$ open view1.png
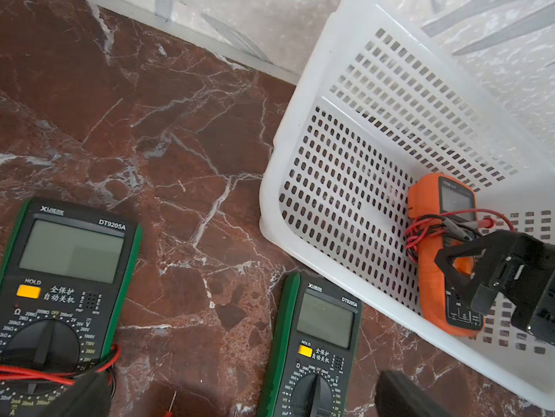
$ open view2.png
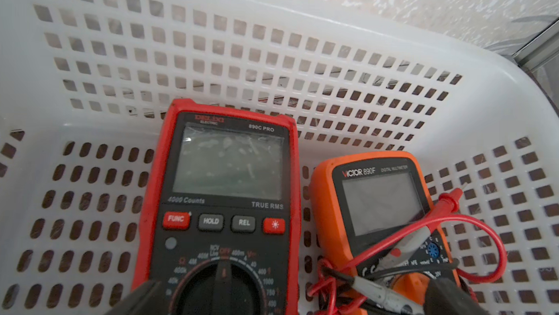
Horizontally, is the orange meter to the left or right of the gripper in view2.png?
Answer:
right
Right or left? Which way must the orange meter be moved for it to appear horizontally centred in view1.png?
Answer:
left
